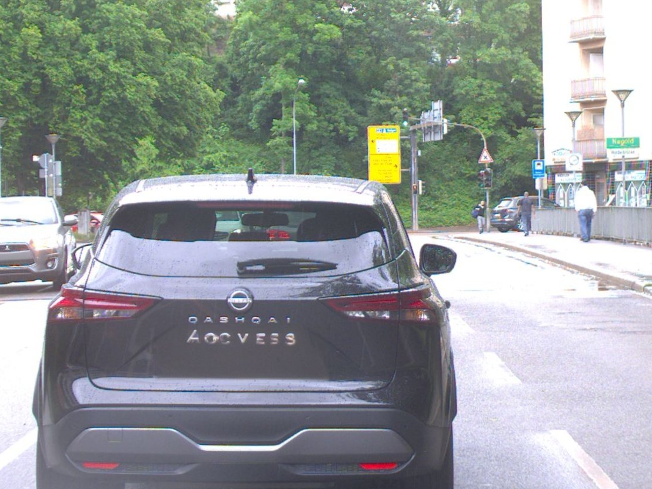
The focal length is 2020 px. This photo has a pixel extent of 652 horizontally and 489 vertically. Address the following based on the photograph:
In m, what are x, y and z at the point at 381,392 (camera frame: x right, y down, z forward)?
(0.22, 0.58, 8.03)

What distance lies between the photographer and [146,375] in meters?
7.99

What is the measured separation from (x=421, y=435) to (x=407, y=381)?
0.23m

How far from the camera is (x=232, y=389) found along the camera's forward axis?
798cm

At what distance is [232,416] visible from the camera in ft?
26.2

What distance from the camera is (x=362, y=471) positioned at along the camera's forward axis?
787 centimetres

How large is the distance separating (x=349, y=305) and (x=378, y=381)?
1.10ft

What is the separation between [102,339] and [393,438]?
1.21 metres

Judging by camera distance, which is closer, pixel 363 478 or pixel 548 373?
pixel 363 478

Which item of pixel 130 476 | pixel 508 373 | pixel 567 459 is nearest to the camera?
pixel 130 476

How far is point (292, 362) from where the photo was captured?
315 inches

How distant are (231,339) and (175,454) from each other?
496 mm

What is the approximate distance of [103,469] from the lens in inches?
314

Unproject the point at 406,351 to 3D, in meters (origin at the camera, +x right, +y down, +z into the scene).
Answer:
(0.32, 0.42, 8.01)

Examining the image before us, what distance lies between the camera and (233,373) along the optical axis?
7939 mm

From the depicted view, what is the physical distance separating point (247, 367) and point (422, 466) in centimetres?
79

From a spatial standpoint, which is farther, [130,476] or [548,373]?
[548,373]

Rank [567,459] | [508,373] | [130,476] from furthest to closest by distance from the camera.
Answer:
[508,373]
[567,459]
[130,476]

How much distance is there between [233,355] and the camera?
798 cm

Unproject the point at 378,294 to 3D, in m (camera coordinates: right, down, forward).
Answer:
(0.21, 0.20, 7.99)

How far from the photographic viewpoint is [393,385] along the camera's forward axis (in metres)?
8.04

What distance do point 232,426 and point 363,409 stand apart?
20.7 inches
